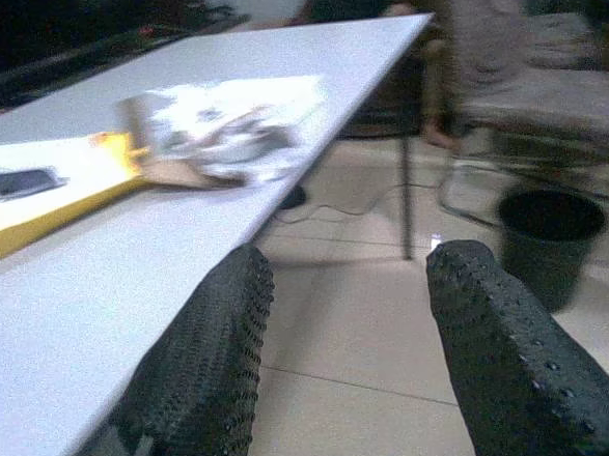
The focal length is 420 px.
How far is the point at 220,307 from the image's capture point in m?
0.072

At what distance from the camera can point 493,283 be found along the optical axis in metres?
0.075

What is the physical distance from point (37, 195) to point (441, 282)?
1.344 ft

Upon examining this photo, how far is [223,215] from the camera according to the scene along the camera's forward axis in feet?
1.174

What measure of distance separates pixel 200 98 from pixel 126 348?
0.344 m

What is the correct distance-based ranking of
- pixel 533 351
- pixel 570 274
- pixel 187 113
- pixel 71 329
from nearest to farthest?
1. pixel 533 351
2. pixel 71 329
3. pixel 187 113
4. pixel 570 274

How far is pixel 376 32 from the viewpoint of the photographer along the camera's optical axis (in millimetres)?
844

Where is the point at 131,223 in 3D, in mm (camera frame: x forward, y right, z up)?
(370, -150, 4)

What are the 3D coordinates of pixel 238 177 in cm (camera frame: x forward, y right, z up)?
(39.1, -6.1, 4.6)

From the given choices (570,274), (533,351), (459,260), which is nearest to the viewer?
(533,351)

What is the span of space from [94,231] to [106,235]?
0.059 feet

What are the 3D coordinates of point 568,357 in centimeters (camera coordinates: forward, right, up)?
(6.0, 3.8, -1.9)

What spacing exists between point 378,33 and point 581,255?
65.7 cm

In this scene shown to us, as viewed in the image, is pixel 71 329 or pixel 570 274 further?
pixel 570 274

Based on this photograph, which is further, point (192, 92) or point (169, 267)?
point (192, 92)

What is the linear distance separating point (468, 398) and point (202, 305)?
0.052 meters

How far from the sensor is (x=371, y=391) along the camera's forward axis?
3.138 feet

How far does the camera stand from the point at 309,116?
512 mm

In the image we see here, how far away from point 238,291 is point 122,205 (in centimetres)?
36.0

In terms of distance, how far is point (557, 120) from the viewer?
1.044m

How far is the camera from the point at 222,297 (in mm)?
74

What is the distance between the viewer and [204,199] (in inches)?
15.05

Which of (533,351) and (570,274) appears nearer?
(533,351)
